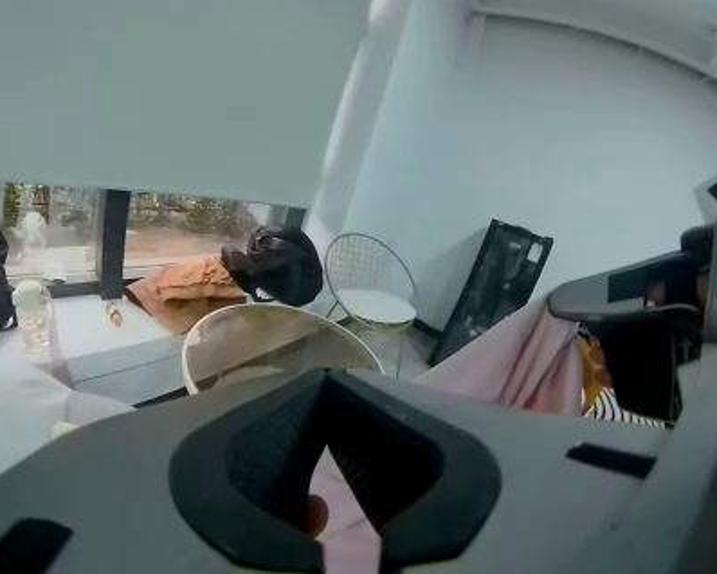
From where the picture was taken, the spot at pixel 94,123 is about 0.405 m away.
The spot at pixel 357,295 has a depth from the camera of 1.338 m.
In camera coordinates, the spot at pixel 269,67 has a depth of 0.734 m.
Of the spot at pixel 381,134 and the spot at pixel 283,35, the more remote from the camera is the spot at pixel 381,134.
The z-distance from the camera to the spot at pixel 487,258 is 1.599 m.
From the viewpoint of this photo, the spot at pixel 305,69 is 0.863 m away.
